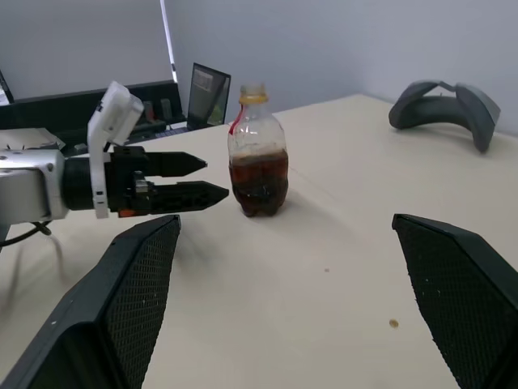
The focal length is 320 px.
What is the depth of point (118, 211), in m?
0.29
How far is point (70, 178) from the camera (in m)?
0.28
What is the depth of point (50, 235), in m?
0.38
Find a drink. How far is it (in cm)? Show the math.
Position in the image: (257, 176)
Edge pixels: (232, 188), (288, 181)
Size in pixels = sqrt((288 - 232)**2 + (188 - 181)**2) = 56 px
Real size ~ 6.8 cm
Depth = focal length * real size / size in pixels = 320 * 6.8 / 56 = 38.9 cm
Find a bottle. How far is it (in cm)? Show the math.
Position in the image: (257, 153)
Edge pixels: (255, 86), (260, 213)
Size in pixels = sqrt((260 - 255)**2 + (213 - 86)**2) = 127 px
Real size ~ 14.7 cm
Depth = focal length * real size / size in pixels = 320 * 14.7 / 127 = 37.0 cm
